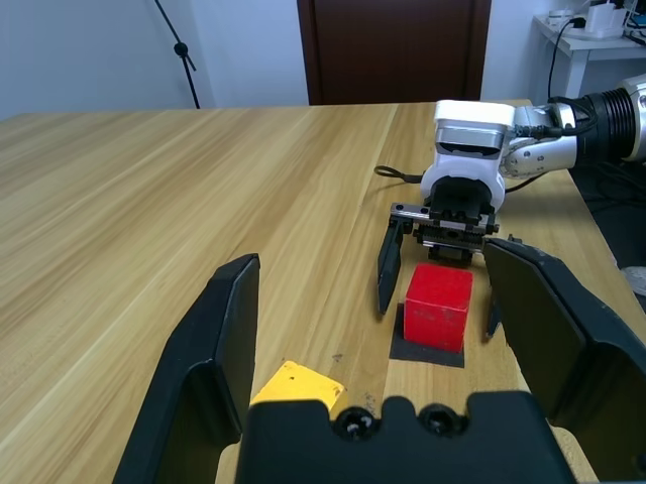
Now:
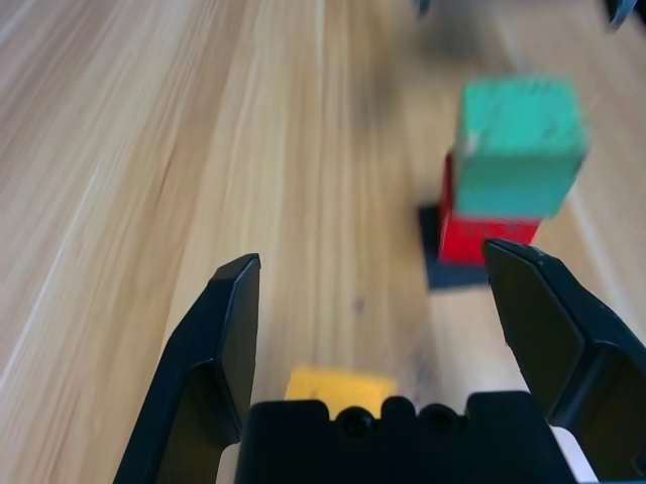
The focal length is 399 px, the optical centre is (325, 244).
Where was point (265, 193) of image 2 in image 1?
[297, 276]
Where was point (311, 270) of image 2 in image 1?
[312, 329]
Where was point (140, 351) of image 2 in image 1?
hidden
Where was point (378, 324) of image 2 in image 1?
[348, 370]
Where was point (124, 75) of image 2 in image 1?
[225, 189]
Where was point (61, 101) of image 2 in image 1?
[179, 197]
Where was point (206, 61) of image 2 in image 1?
[282, 190]
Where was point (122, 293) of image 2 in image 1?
[180, 318]
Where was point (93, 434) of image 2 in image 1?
[133, 397]
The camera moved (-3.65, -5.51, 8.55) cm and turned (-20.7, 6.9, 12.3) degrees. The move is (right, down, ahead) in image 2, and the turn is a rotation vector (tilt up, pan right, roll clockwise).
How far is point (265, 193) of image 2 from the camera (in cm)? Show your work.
Match in image 1: (297, 276)
Lens distortion: small
Without the rotation = (297, 276) rotated by (20.7, -6.9, -12.3) degrees = (238, 140)
Disparity in y = 140 - 193 = -53 px
Pixels from centre = 140 - 244 = -104 px
Depth = (focal length * move down - pixels from centre * move ahead) / disparity = (399 * (-5.51) - (-104) * 8.55) / (-53) = (-2198.49 - (-889.2)) / (-53) = -1309.29 / (-53) = 24.7 cm
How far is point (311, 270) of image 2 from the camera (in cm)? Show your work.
Match in image 1: (312, 329)
Lens distortion: small
Without the rotation = (312, 329) rotated by (20.7, -6.9, -12.3) degrees = (267, 190)
Disparity in y = 190 - 270 = -80 px
Pixels from centre = 190 - 244 = -54 px
Depth = (focal length * move down - pixels from centre * move ahead) / disparity = (399 * (-5.51) - (-54) * 8.55) / (-80) = (-2198.49 - (-461.7)) / (-80) = -1736.79 / (-80) = 21.7 cm
